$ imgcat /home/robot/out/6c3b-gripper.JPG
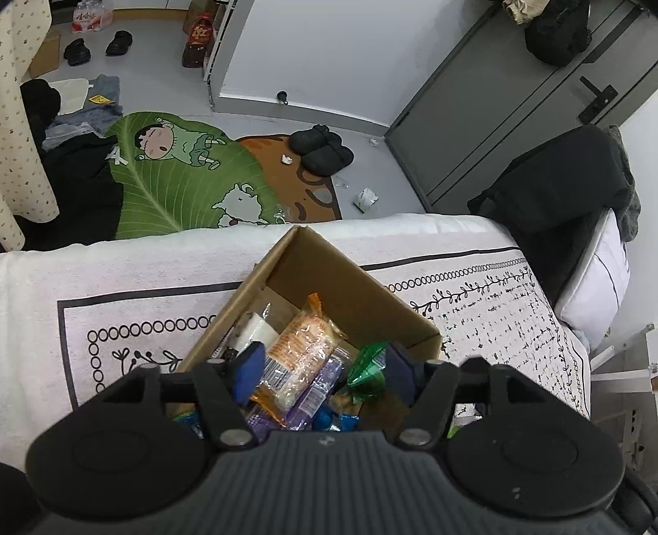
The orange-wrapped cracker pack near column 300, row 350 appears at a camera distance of 22.1 centimetres.
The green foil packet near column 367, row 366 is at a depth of 22.8 centimetres.
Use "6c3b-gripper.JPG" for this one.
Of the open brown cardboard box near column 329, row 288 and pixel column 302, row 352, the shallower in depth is pixel column 302, row 352.
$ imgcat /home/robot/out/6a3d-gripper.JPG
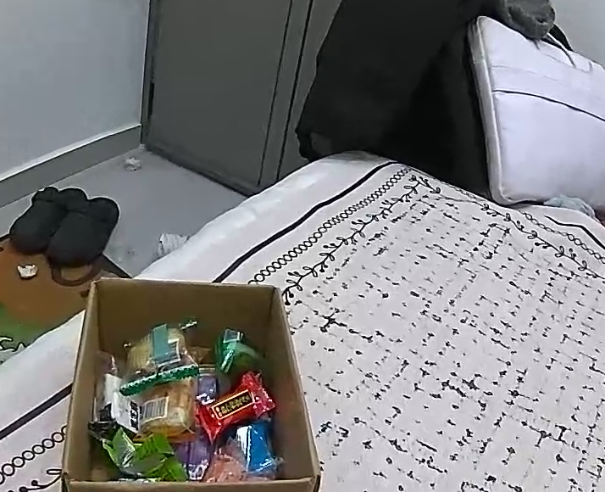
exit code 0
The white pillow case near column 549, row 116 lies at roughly 90.4 centimetres from the camera.
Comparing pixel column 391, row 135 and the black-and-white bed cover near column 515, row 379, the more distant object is pixel column 391, row 135.
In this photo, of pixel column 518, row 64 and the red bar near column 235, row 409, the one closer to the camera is the red bar near column 235, row 409.
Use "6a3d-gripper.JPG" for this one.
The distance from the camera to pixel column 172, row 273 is 63.6 centimetres.
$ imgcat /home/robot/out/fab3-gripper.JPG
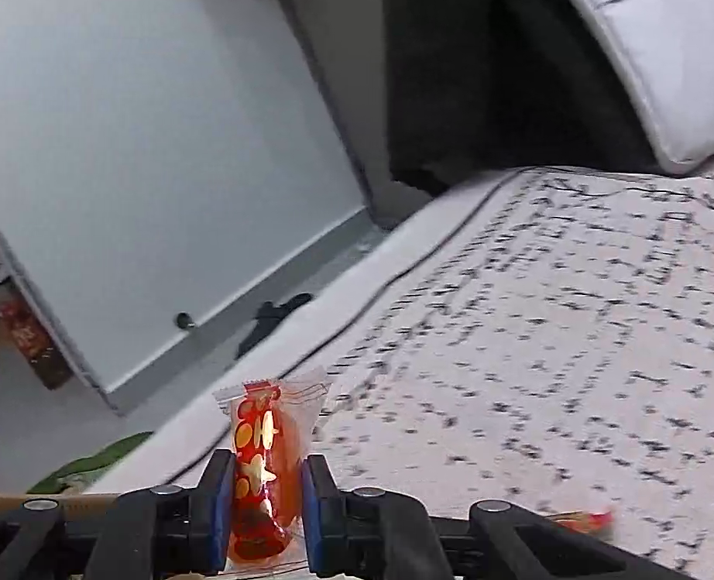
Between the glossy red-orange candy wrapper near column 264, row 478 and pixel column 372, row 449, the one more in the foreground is the glossy red-orange candy wrapper near column 264, row 478.
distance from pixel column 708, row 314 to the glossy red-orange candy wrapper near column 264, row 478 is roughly 31.8 centimetres
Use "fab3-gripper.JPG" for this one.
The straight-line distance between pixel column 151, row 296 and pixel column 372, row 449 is 112.6 centimetres.
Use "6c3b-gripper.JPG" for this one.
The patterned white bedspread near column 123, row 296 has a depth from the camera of 22.0 centimetres.
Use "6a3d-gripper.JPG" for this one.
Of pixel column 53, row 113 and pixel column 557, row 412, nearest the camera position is pixel column 557, row 412.
